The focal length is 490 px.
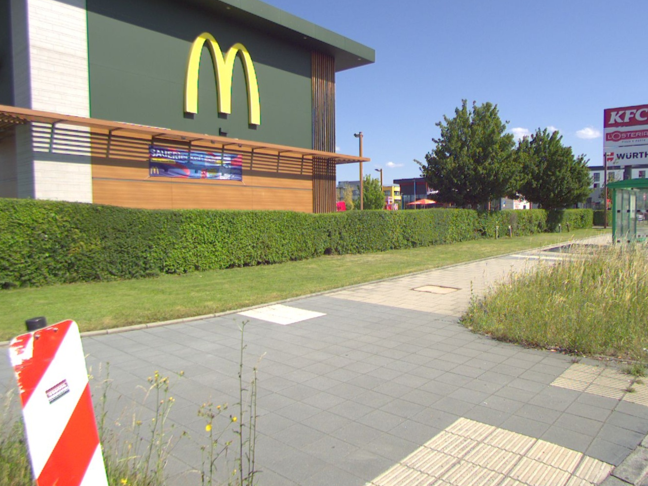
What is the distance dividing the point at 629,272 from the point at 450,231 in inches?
508

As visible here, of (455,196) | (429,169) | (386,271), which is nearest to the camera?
(386,271)

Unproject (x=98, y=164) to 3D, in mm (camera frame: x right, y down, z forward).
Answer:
(-7117, -2386, 15912)

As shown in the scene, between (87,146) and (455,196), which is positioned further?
(455,196)

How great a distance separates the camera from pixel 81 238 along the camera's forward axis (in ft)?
33.1

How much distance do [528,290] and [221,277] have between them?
643 cm

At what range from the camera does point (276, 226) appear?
13378mm

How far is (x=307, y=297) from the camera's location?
28.5ft

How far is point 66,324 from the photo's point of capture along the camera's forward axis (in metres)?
6.49

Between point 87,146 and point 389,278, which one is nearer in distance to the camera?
point 389,278

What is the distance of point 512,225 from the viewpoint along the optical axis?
25.6 m

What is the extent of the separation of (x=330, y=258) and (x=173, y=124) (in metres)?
7.96

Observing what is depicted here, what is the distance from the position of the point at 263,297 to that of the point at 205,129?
1182 cm

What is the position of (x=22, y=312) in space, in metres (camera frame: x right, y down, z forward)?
(-4.29, 0.96, 7.24)

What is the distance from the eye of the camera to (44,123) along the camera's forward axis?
14787mm

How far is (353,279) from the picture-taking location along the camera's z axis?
1026 cm

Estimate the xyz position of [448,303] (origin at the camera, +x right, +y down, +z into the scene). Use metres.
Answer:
(2.07, 0.97, 8.03)

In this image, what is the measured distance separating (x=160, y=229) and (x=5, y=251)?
9.37ft

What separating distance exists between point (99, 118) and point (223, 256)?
23.5 feet

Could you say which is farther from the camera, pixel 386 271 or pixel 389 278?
pixel 386 271

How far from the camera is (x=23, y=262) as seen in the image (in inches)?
373

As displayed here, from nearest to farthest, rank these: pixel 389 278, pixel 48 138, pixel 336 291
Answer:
pixel 336 291 → pixel 389 278 → pixel 48 138

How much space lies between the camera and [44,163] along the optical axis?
14793mm
